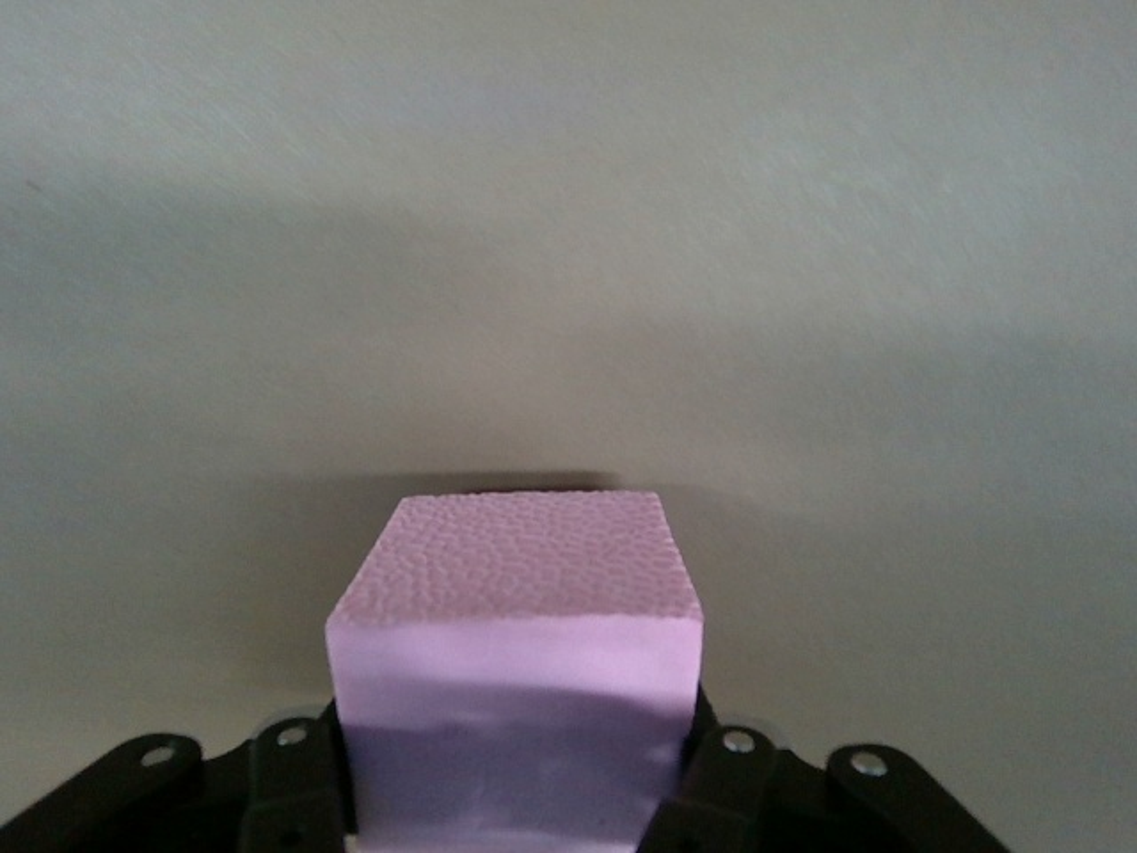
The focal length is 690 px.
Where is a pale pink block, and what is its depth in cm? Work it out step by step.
Location: (516, 635)
Endpoints: (333, 671), (697, 671)
Size in the image = 697 − 333 = 364 px
True size ≈ 5.8 cm
Depth = focal length × true size / size in the image = 690 × 5.8 / 364 = 11.0 cm
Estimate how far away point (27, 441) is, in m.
0.174
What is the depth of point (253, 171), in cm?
15.7
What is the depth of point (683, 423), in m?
0.177
